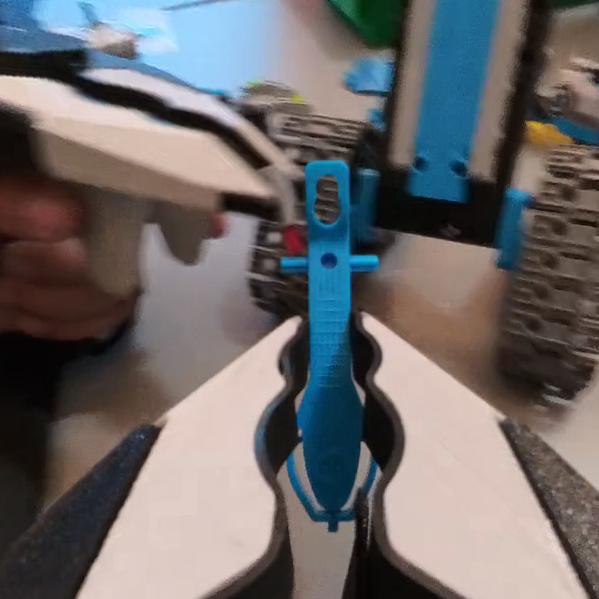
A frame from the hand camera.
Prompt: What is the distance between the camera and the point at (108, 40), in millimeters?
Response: ~530 mm

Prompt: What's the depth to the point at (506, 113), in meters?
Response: ~0.204 m

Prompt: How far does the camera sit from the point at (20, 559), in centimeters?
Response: ~6.9 cm

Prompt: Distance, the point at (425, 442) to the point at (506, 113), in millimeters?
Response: ~161 mm

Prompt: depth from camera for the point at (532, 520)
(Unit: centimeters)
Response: ~6.9 cm

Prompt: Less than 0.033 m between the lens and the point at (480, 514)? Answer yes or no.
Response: no

